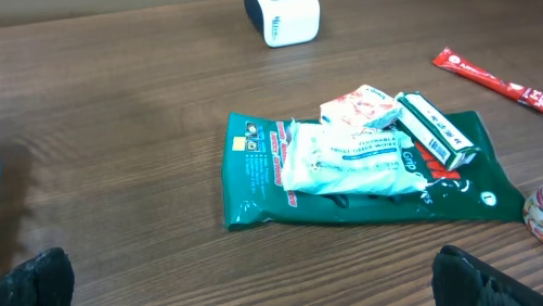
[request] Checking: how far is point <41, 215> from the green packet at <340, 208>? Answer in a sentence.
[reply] The distance is about 274 mm.
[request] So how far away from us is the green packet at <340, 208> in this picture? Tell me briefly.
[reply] Roughly 320 mm from the viewpoint.
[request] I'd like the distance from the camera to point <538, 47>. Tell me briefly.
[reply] About 552 mm.
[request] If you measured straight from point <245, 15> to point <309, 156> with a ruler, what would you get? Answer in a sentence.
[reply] My estimate is 357 mm.
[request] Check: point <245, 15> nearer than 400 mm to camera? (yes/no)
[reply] No.
